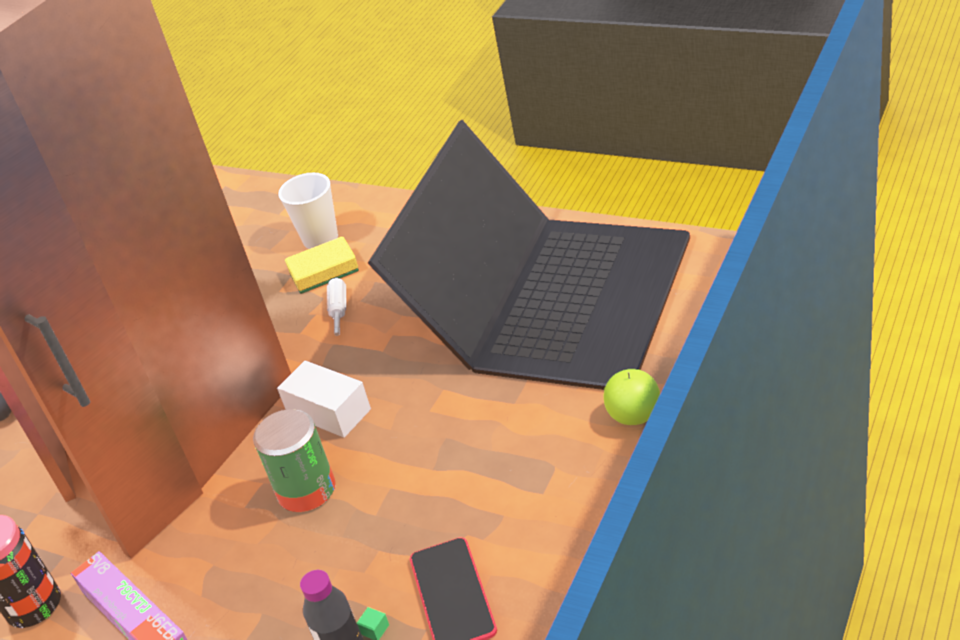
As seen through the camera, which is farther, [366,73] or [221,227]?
[366,73]

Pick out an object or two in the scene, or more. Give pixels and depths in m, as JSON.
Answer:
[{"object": "can", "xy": [294, 460], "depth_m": 1.464}, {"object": "screwdriver", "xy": [336, 302], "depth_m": 1.784}]

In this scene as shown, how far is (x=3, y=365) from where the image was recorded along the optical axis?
148.5 cm

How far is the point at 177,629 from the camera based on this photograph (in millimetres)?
1375

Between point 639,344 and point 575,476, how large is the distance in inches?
8.86

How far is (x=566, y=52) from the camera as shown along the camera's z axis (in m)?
3.081

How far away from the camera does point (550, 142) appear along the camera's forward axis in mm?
3291

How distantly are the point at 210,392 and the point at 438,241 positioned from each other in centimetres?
36.1

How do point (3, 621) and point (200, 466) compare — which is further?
point (200, 466)

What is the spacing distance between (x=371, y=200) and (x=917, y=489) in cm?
111.4

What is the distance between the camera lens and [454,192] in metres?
1.735

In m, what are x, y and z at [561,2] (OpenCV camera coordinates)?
(0.200, -0.780, 3.089)

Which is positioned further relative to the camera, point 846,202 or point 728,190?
point 728,190

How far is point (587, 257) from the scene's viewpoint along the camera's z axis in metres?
1.779

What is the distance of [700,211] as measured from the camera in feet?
9.829

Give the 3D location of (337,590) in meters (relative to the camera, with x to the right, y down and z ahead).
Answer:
(-0.146, 0.277, 1.287)

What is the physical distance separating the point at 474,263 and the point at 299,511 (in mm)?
423

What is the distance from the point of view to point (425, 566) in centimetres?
141.8
